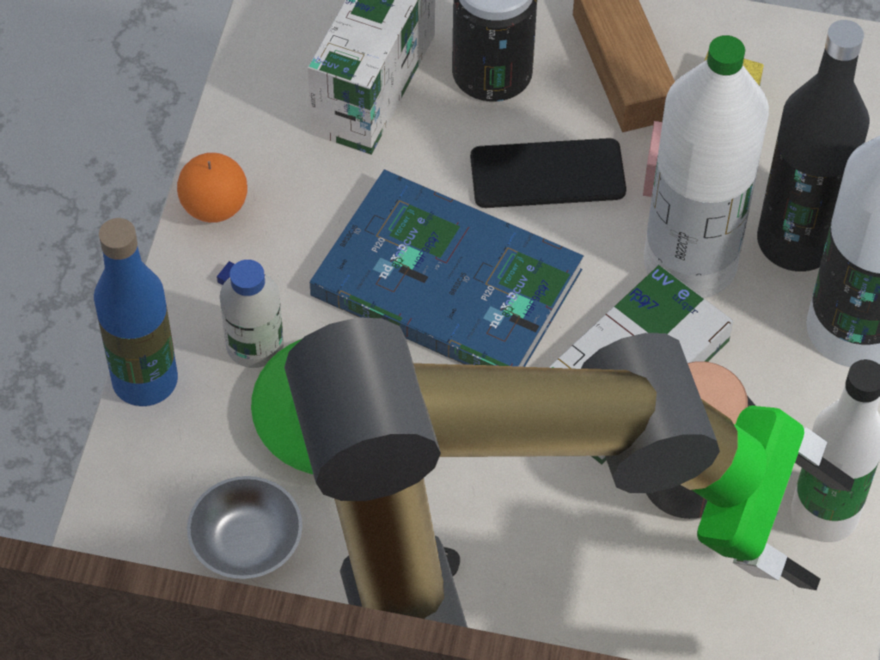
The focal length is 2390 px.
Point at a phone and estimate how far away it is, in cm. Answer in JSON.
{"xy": [547, 173], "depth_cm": 226.7}
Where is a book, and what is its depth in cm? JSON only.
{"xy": [447, 274], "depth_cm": 218.6}
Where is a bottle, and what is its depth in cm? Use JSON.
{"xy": [251, 314], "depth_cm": 208.9}
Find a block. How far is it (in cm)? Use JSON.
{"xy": [626, 59], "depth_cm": 229.3}
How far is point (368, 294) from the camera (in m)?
2.174
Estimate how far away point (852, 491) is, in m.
1.992
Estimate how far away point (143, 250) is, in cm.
324.8
